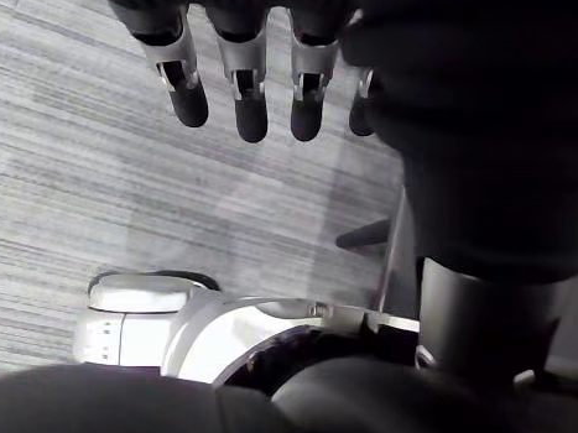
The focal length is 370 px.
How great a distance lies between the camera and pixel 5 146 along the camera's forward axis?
59.3cm

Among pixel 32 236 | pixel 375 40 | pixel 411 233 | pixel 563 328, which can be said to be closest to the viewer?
pixel 375 40

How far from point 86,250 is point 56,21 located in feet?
1.17

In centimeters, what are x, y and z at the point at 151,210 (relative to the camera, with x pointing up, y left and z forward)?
(0.8, 21.7, 61.5)

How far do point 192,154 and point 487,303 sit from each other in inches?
23.82

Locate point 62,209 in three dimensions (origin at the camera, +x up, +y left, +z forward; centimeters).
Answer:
(1.0, 34.1, 59.6)

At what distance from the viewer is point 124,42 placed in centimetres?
62.9

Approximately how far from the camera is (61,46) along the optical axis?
60.9 cm

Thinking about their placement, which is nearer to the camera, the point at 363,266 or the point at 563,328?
the point at 563,328

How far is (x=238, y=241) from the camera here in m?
0.65

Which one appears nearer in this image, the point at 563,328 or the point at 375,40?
the point at 375,40

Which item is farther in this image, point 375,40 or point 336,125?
point 336,125

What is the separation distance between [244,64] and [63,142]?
1.808 feet

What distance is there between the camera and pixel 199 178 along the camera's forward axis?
2.086ft

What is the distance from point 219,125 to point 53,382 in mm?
616

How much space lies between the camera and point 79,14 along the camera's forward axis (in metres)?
0.61

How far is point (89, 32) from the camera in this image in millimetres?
615

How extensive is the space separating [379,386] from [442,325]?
0.083ft

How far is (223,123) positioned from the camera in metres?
0.65

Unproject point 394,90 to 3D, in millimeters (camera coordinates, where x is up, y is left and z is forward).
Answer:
(22, -19, 66)

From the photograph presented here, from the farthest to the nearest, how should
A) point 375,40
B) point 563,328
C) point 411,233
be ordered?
point 411,233 → point 563,328 → point 375,40

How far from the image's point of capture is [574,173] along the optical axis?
2.25 inches

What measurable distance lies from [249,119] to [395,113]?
5.38 inches
